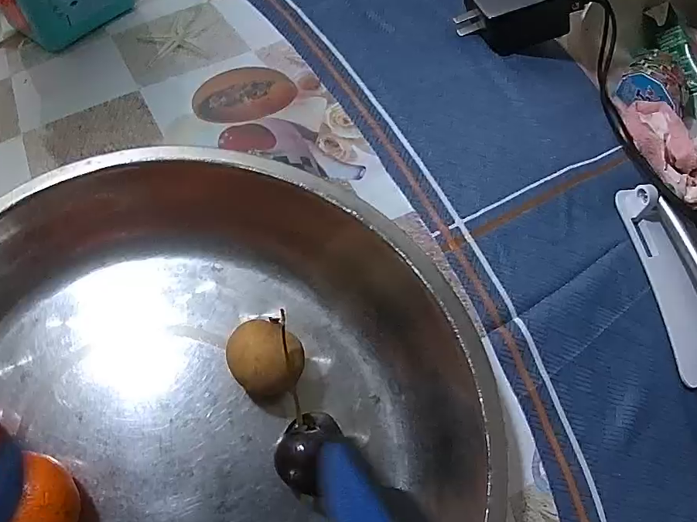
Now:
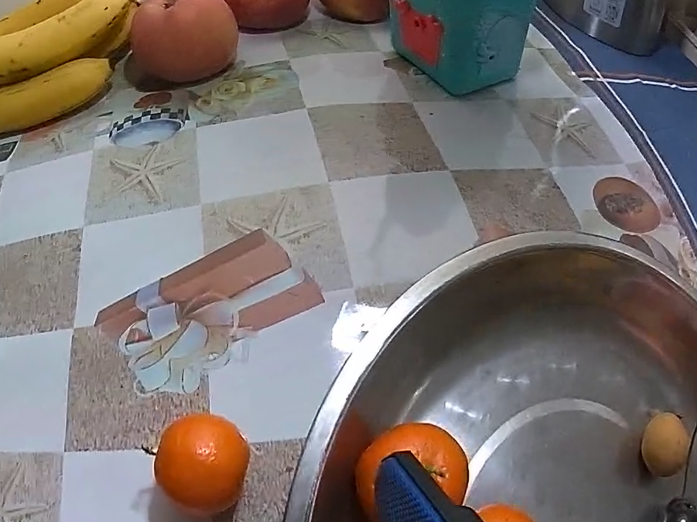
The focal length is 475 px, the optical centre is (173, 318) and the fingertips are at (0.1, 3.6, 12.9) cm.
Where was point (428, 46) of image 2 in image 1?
[17, 16]
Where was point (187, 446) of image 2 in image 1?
out of view
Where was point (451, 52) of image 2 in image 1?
[31, 15]
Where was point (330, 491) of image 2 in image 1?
out of view
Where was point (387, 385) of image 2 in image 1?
out of view
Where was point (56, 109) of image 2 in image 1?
out of view
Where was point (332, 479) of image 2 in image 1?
out of view
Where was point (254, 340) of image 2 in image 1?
out of view
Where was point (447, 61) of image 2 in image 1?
[33, 24]
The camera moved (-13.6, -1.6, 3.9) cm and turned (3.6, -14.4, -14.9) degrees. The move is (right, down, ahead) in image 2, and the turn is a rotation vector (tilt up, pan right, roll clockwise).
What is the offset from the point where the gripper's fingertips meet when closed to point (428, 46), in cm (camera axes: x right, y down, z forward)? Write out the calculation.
Match in image 1: (17, 16)
Lens distortion: too large to triangulate
Estimated depth ≈ 21.8 cm
Right of the camera ≈ 15.2 cm
Down from the camera ≈ -16.2 cm
From the fingertips = (right, down, depth) - fingertips = (15.2, -16.2, 21.8) - (0.1, 3.6, 12.9) = (15.1, -19.8, 8.9) cm
Is that point where the fingertips would close? no
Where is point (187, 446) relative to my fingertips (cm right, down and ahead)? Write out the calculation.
Match in image 1: out of view, so can't triangulate
Estimated depth ≈ 15.2 cm
Right of the camera = (x - centre x) * depth / focal length = (187 - 173) * 15.2 / 475 = 0.4 cm
Down from the camera = (y - centre y) * depth / focal length = (446 - 318) * 15.2 / 475 = 4.1 cm
From the fingertips = (right, down, depth) - fingertips = (0.4, 4.1, 15.2) - (0.1, 3.6, 12.9) = (0.3, 0.5, 2.3) cm
Is that point where the fingertips would close? no
